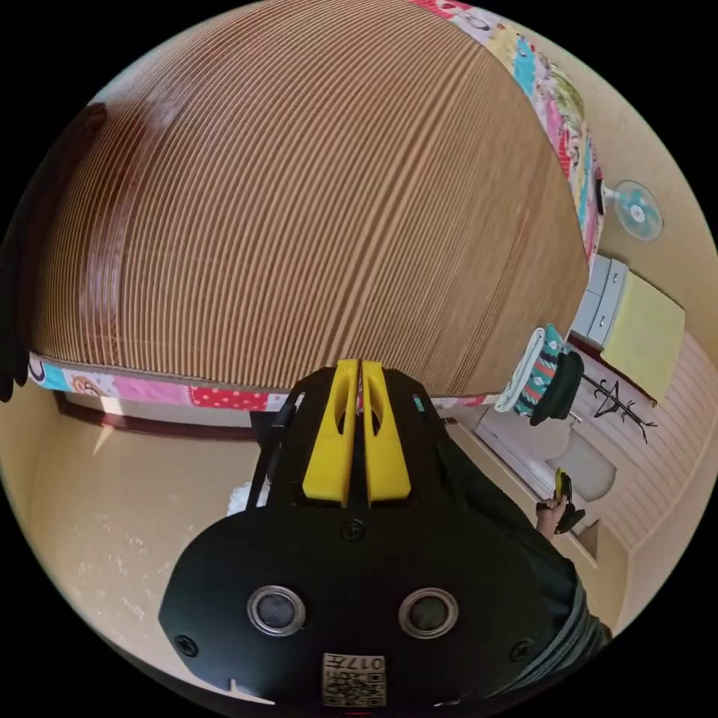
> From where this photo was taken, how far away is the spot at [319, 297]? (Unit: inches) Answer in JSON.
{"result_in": 9.8}
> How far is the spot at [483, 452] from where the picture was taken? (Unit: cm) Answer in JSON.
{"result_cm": 174.3}
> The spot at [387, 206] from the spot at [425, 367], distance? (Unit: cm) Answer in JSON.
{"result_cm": 28.7}
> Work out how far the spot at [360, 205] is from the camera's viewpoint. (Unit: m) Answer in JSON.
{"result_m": 0.210}
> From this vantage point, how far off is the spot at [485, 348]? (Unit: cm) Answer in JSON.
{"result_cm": 47.6}
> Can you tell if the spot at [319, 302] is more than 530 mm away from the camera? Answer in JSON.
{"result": false}
